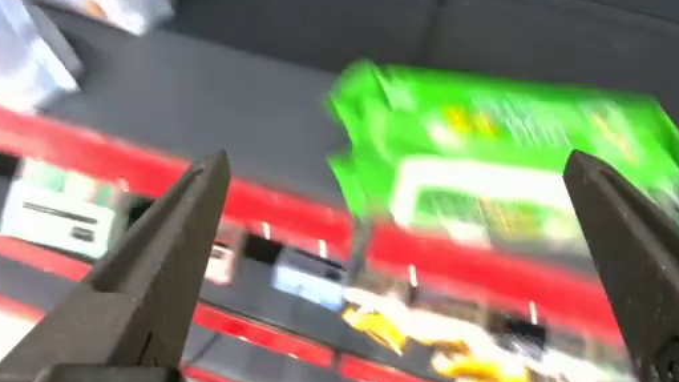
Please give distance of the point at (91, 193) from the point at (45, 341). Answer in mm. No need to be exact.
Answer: 737 millimetres
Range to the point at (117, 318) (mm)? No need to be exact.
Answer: 77 millimetres
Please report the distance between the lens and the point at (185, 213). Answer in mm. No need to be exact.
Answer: 103 millimetres
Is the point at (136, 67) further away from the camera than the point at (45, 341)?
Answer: Yes
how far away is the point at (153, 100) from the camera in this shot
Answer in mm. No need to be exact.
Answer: 405 millimetres
